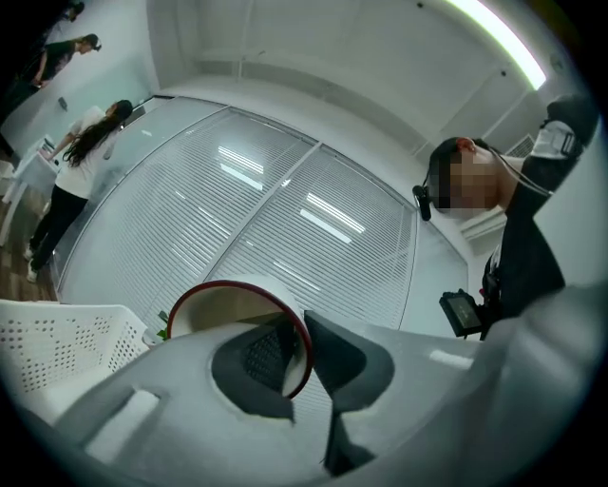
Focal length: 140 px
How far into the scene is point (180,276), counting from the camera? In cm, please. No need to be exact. 55
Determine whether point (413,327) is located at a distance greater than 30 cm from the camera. Yes.
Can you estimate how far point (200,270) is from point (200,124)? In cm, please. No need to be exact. 132
